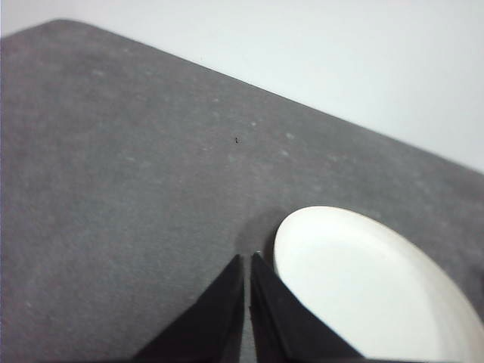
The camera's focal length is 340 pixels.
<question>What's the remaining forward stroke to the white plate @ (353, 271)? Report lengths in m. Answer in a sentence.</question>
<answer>To be level with the white plate @ (353, 271), the gripper must still advance 0.180 m.</answer>
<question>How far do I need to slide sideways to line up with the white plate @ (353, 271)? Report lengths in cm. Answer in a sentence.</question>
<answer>The horizontal offset in the image from the tool tip to the white plate @ (353, 271) is 10.3 cm right.</answer>
